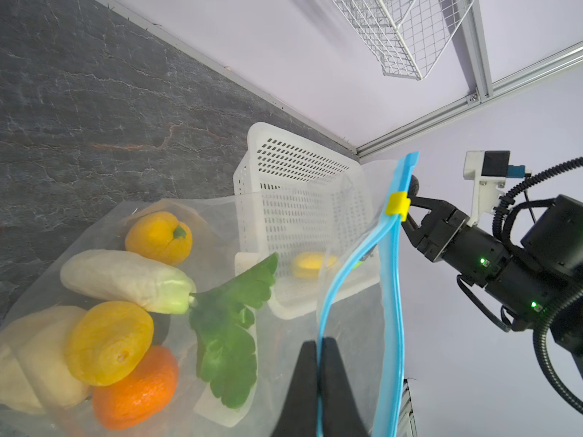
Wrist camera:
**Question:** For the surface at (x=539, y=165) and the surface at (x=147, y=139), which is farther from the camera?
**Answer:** The surface at (x=539, y=165).

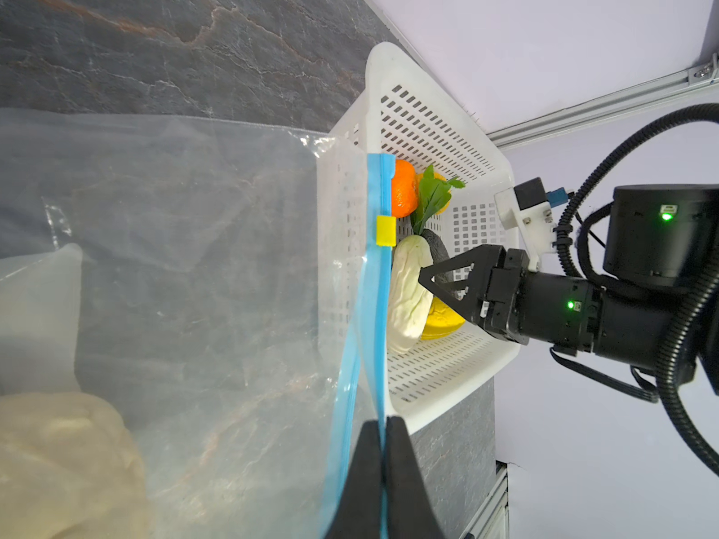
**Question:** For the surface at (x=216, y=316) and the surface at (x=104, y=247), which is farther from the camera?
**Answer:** The surface at (x=216, y=316).

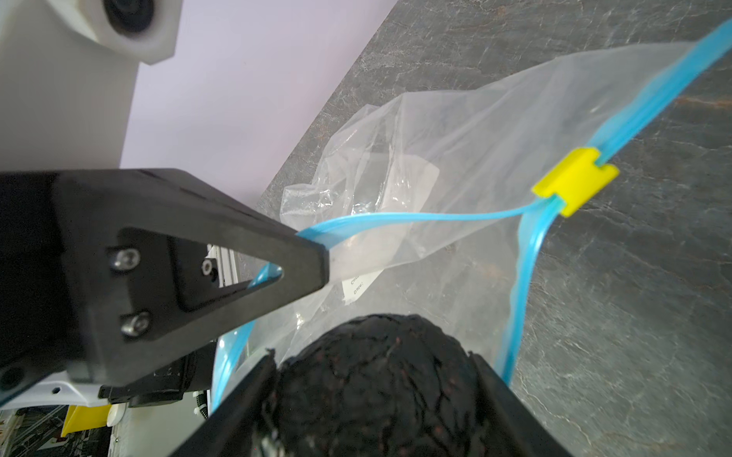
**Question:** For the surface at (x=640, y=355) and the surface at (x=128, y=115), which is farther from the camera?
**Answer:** The surface at (x=640, y=355).

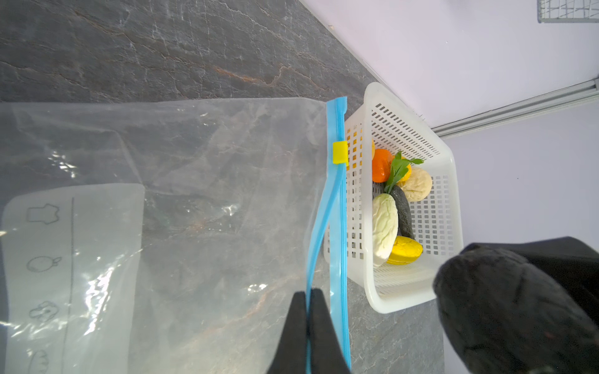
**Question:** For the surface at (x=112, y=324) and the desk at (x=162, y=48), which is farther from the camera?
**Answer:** The desk at (x=162, y=48).

